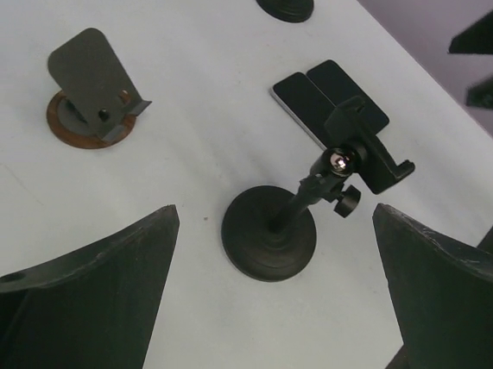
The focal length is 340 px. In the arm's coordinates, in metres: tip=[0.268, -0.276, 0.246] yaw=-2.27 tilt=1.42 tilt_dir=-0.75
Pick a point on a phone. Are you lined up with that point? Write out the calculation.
Phone: at (329, 76)
Spot straight below the gripper: (206, 293)
Error right in the image ≈ 0.161 m
Error up in the image ≈ 0.341 m
Image right, in the arm's axes = (cos(yaw), sin(yaw)) = (cos(-2.27), sin(-2.27)) = (-0.644, -0.765)
Image up, in the arm's axes = (-sin(yaw), cos(yaw)) = (0.765, -0.644)
Move = error right × image right + error up × image up = 0.161 × (-0.644, -0.765) + 0.341 × (0.765, -0.644) = (0.157, -0.343) m
New position = tip + move = (0.268, -0.276) + (0.157, -0.343) = (0.425, -0.619) m
Distance to move = √(0.157² + (-0.343)²) = 0.377 m
Lined up (within 0.02 m)? 0.377 ≥ 0.02, so no
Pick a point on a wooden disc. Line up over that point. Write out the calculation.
Wooden disc: at (79, 140)
Spot straight below the gripper: (206, 293)
Error right in the image ≈ -0.155 m
Error up in the image ≈ 0.150 m
Image right, in the arm's axes = (cos(yaw), sin(yaw)) = (cos(-2.27), sin(-2.27)) = (-0.644, -0.765)
Image up, in the arm's axes = (-sin(yaw), cos(yaw)) = (0.765, -0.644)
Move = error right × image right + error up × image up = -0.155 × (-0.644, -0.765) + 0.150 × (0.765, -0.644) = (0.215, 0.022) m
New position = tip + move = (0.268, -0.276) + (0.215, 0.022) = (0.483, -0.254) m
Distance to move = √(0.215² + 0.022²) = 0.216 m
Already lined up (within 0.02 m)? 0.216 ≥ 0.02, so no
